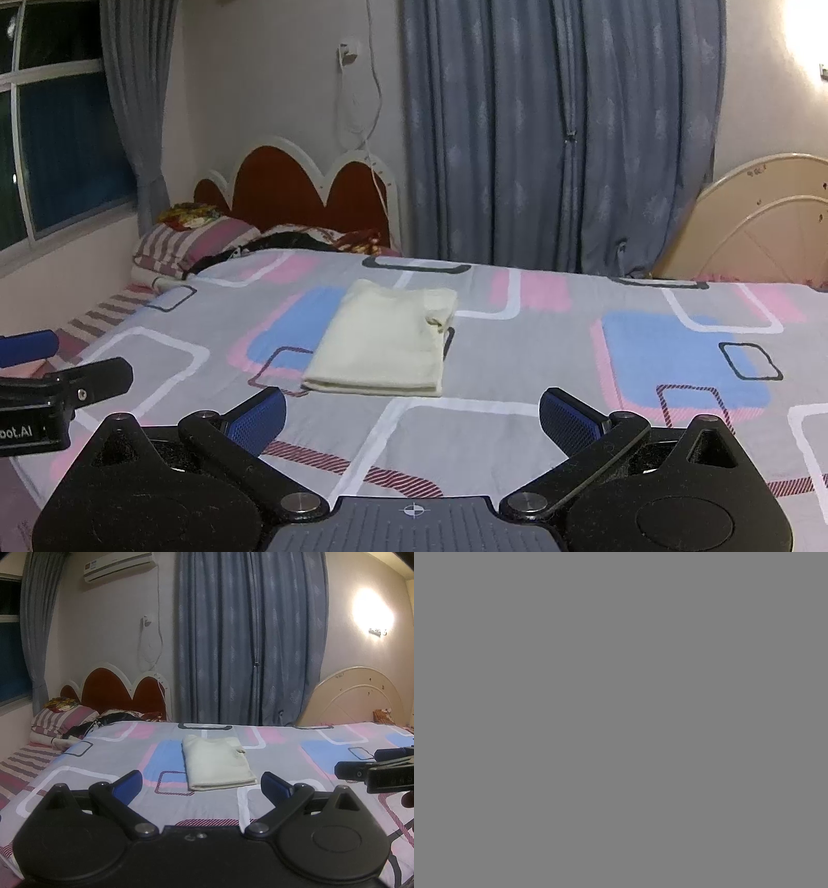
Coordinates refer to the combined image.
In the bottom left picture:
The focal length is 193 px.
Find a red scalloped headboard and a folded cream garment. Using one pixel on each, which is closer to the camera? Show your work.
Red scalloped headboard: at (116, 691), depth ~ 167.3 cm
Folded cream garment: at (217, 762), depth ~ 55.0 cm
Comparison: 55.0 < 167.3
Closer: folded cream garment
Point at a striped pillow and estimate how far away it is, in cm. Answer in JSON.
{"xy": [61, 717], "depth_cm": 126.9}
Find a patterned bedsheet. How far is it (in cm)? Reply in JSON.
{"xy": [284, 754], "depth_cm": 61.6}
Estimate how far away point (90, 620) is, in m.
1.515
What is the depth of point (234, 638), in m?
1.463
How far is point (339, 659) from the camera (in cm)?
142.4
